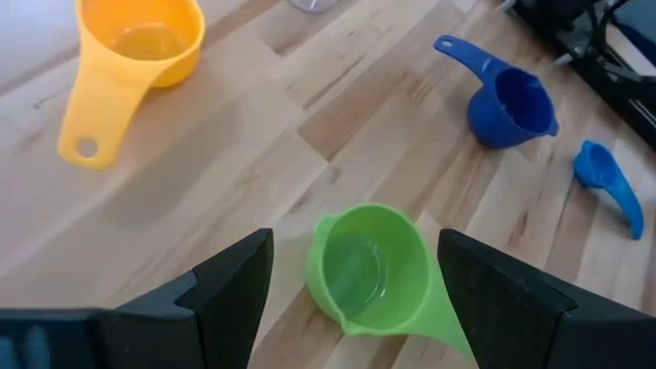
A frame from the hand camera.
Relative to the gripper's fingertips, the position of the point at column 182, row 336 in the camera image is lower.
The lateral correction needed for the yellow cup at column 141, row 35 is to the left.
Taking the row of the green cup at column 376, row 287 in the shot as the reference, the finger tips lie above it.
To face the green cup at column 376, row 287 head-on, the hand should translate 2.5 cm right and 10.2 cm down.
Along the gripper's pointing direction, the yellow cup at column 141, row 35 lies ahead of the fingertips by 16.5 cm.
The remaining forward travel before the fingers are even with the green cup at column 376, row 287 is 11.4 cm.
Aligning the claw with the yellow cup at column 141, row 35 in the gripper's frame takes 14.8 cm left and 7.7 cm up.
